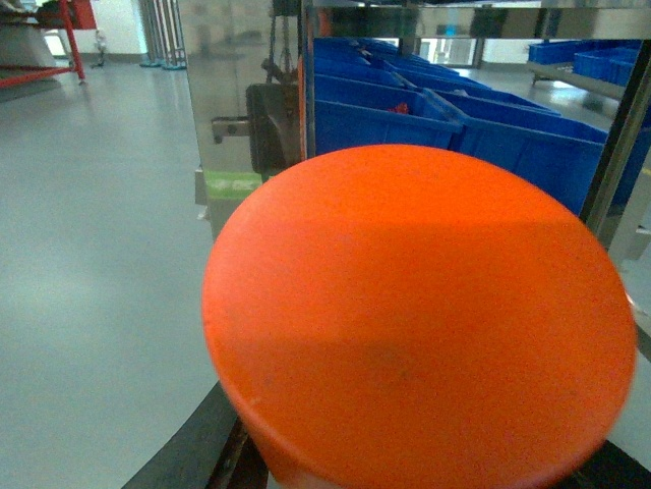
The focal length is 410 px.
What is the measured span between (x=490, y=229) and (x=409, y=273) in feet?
0.064

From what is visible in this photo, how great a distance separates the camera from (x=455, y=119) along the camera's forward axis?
0.822 meters

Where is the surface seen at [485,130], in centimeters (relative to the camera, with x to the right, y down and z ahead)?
(29.8, -23.9, 79.7)

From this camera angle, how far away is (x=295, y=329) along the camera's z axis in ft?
0.216

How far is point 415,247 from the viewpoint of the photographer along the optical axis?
74mm

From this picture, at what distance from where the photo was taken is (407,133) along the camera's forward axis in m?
0.795

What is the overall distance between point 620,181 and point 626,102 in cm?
13.7

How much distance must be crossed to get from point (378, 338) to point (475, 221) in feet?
0.102

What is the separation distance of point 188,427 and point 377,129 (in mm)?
769

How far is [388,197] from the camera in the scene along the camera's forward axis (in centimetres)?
8.3

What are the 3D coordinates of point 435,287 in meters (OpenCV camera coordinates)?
(0.017, 0.006, 0.069)

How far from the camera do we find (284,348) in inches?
2.53

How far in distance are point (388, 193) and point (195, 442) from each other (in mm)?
58

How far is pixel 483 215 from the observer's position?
79mm

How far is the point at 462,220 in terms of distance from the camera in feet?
0.257

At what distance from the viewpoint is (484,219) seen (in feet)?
0.258

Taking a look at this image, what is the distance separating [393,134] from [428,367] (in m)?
0.777

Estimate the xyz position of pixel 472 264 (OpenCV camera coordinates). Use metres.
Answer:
(0.024, 0.002, 0.072)
